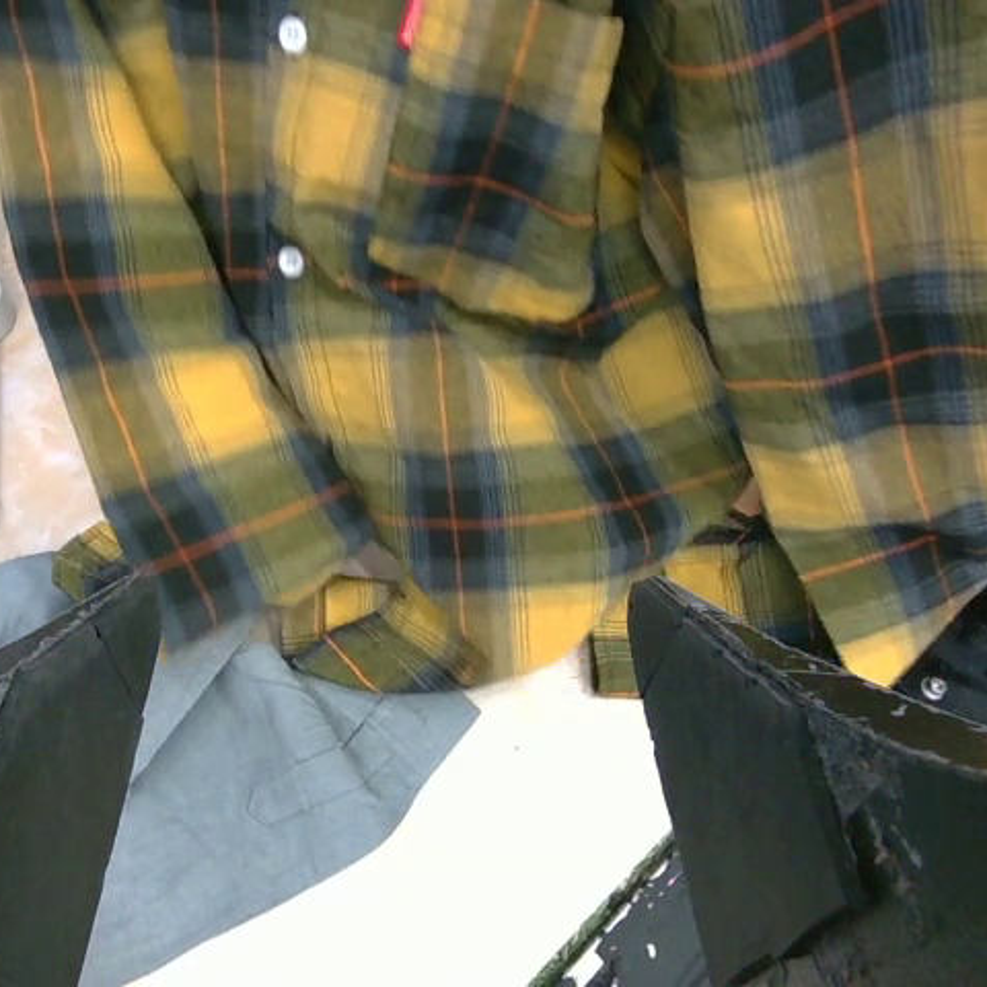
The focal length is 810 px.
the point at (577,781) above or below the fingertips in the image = below
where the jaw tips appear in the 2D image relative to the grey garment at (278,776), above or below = above
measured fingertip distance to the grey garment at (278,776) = 31.2 cm
